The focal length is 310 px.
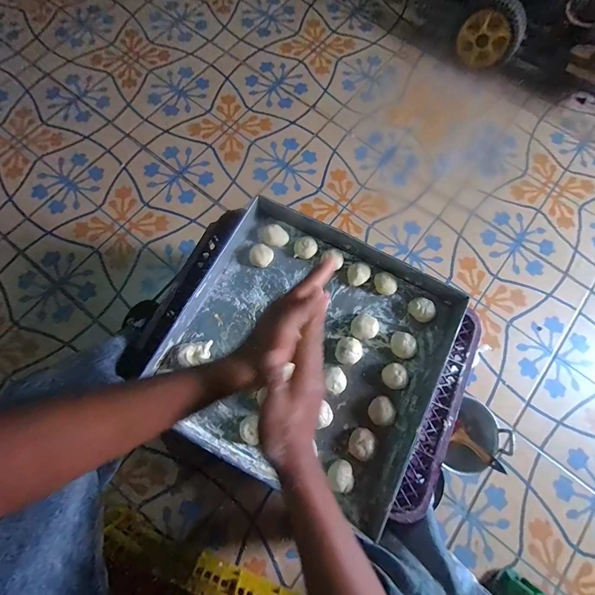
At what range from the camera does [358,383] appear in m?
0.573

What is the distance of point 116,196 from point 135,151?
0.587ft

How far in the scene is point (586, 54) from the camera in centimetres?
101.9

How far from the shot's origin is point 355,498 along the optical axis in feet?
1.727

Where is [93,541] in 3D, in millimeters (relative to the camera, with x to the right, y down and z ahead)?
(-247, 295, 375)

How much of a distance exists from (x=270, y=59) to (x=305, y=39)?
0.549ft

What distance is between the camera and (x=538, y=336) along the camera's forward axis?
2.936 feet

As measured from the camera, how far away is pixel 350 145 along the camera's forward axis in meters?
1.071

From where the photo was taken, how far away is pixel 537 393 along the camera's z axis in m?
0.852

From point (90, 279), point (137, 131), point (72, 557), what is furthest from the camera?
point (137, 131)

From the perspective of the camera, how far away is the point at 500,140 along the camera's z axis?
108.1cm

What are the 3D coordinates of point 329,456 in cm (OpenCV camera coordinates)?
(5.6, 27.7, 54.0)

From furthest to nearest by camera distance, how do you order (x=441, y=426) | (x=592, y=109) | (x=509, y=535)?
(x=592, y=109), (x=509, y=535), (x=441, y=426)

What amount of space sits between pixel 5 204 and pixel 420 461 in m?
1.299

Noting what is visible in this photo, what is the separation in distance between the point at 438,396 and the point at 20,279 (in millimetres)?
1152

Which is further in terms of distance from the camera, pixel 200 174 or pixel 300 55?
pixel 300 55

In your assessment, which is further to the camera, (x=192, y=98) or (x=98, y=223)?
(x=192, y=98)

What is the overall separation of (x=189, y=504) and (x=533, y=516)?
0.855 metres

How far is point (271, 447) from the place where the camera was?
28.4 cm

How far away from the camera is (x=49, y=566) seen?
333mm

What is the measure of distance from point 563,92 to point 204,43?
133.6 cm

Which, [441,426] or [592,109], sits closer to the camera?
[441,426]

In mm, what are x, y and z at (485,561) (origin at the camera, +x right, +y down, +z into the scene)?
(442, 621, 728)
